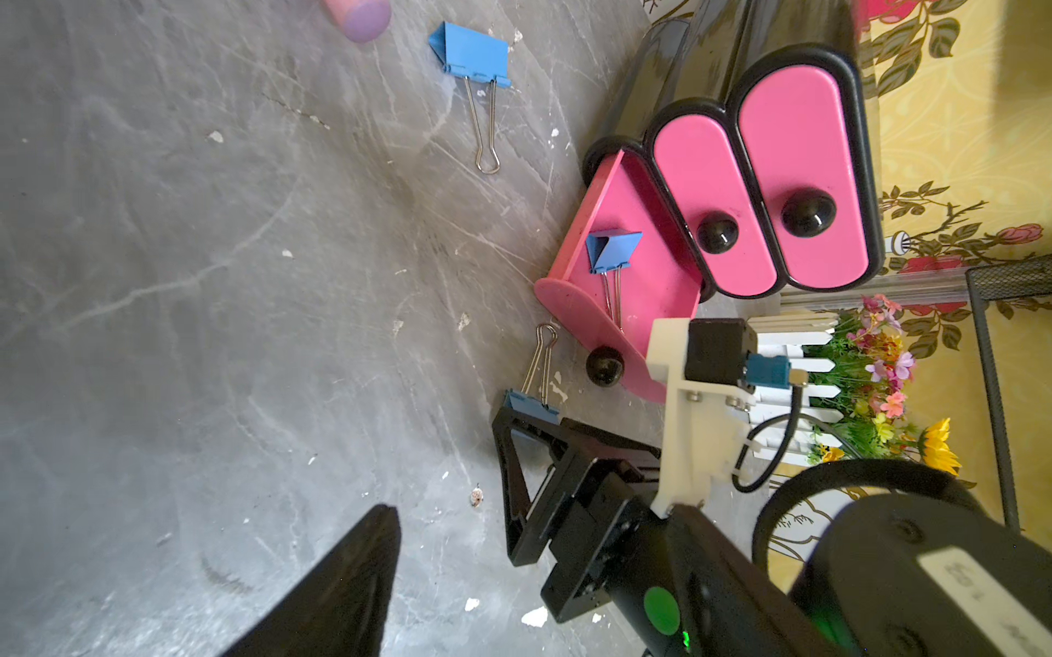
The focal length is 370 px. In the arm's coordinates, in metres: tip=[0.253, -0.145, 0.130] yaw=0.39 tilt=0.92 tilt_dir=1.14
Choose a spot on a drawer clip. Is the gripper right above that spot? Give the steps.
Drawer clip: pixel (612, 250)
Where the gripper would land: (356, 445)
Error right in the image ≈ 0.186 m
Error up in the image ≈ 0.124 m
Image right, in the arm's axes = (cos(yaw), sin(yaw)) = (cos(0.39), sin(0.39)) = (0.925, 0.380)
Image up, in the arm's axes = (-sin(yaw), cos(yaw)) = (-0.380, 0.925)
Move = error right × image right + error up × image up = 0.186 × (0.925, 0.380) + 0.124 × (-0.380, 0.925) = (0.125, 0.185) m
New position = tip + move = (0.253, -0.145) + (0.125, 0.185) = (0.378, 0.040) m
Distance to move = √(0.125² + 0.185²) = 0.223 m
Lined up (within 0.02 m)? 0.223 ≥ 0.02, so no
